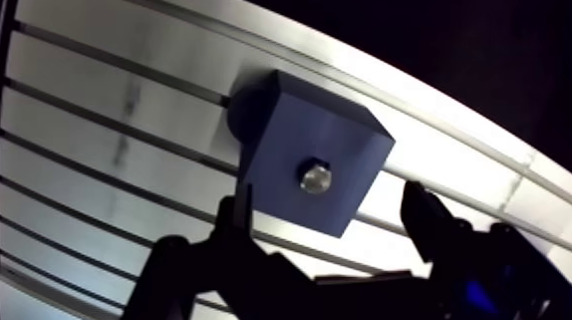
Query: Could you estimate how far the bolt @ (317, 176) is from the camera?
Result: ~22.0 cm
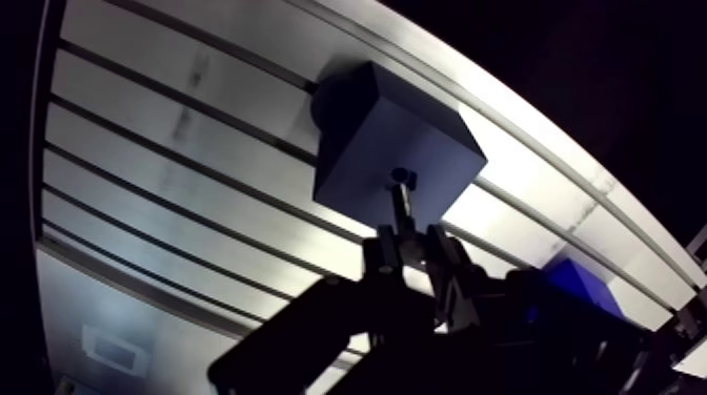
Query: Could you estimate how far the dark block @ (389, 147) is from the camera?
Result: ~21.6 cm
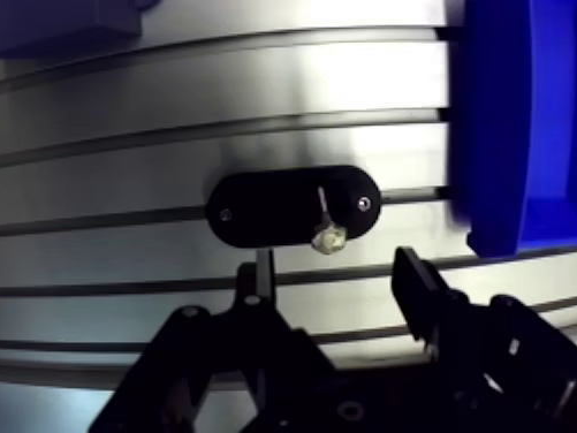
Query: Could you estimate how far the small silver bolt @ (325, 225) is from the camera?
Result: ~22.2 cm
